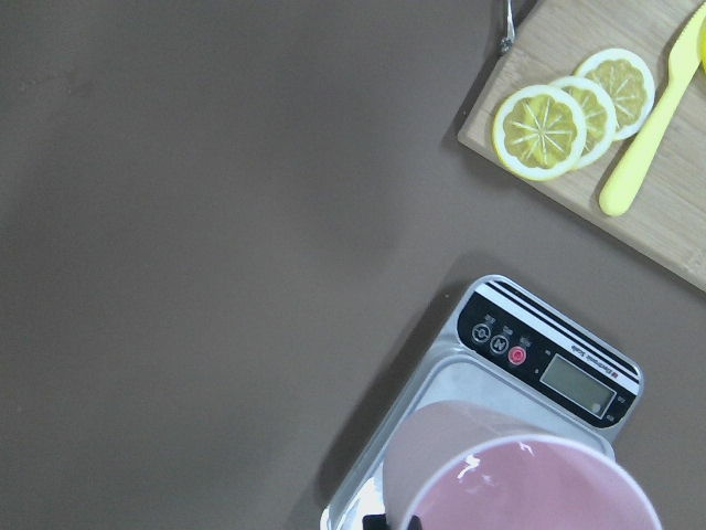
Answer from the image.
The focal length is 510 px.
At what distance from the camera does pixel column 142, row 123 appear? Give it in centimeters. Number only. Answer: 30
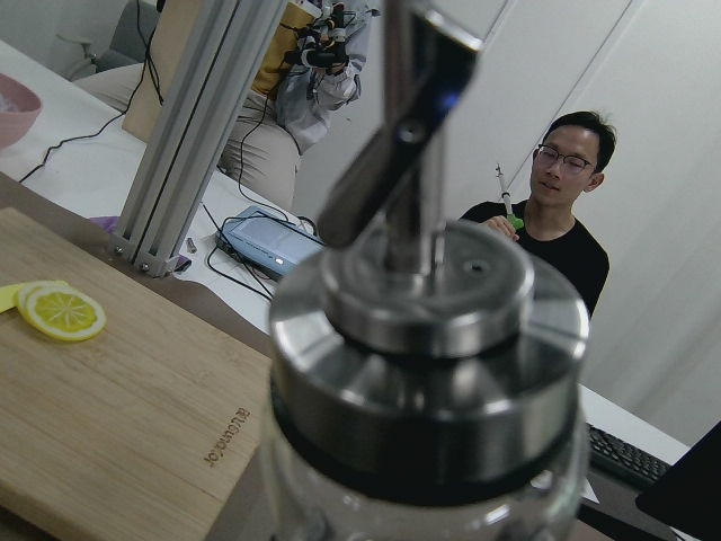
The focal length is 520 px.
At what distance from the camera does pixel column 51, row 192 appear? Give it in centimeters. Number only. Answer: 81
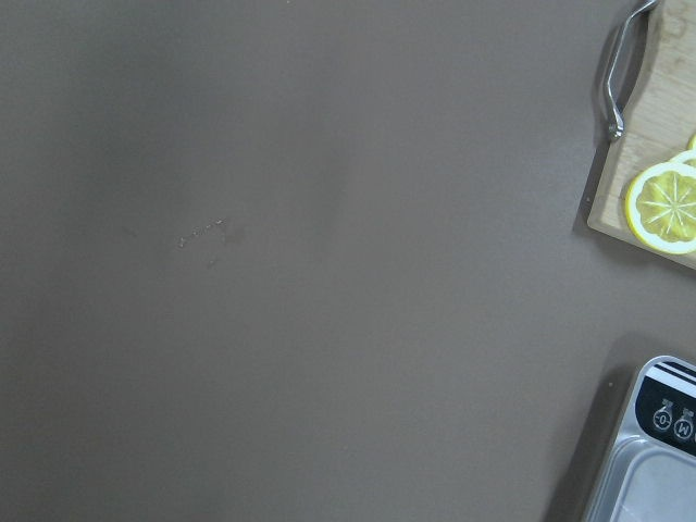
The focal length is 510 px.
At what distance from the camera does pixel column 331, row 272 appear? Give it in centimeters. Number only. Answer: 32
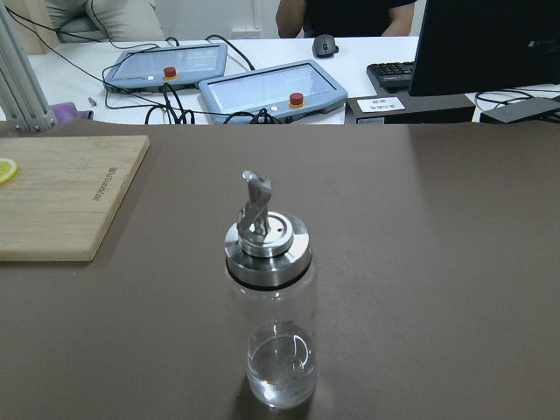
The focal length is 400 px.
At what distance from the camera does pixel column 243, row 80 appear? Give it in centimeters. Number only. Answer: 96
